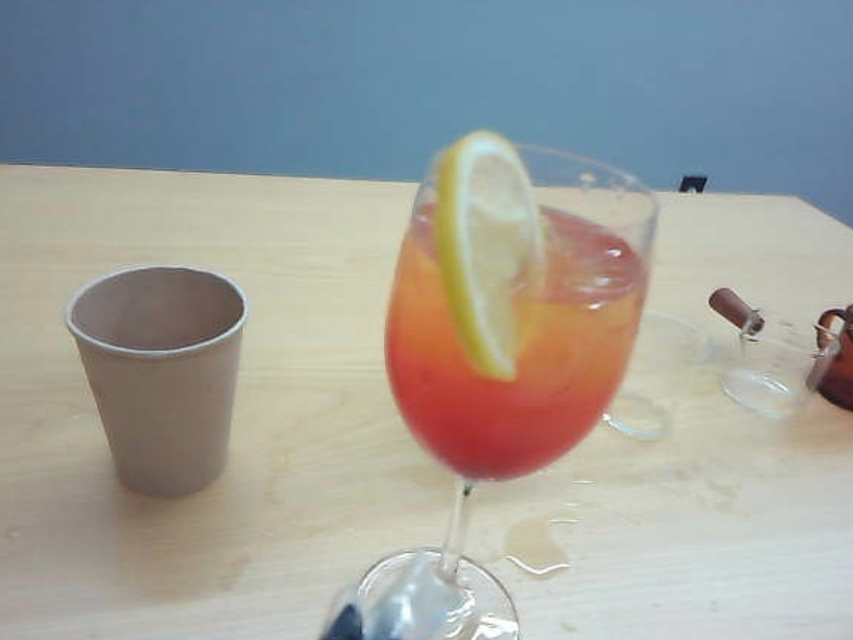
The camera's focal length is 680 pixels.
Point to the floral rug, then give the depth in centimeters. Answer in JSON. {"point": null, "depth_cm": null}
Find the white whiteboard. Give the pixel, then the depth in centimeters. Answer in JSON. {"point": null, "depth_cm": null}
Locate a small puddle and estimate the distance from the camera (centimeters). Answer in JSON. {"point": [537, 541], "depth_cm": 34.4}
the depth at the paper cup located at (162, 373) (centimeters)? Answer in JSON. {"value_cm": 28.1}
At which pixel can you see a lemon slice, and how far away, in centimeters? Answer in JSON. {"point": [484, 254], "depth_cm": 16.2}
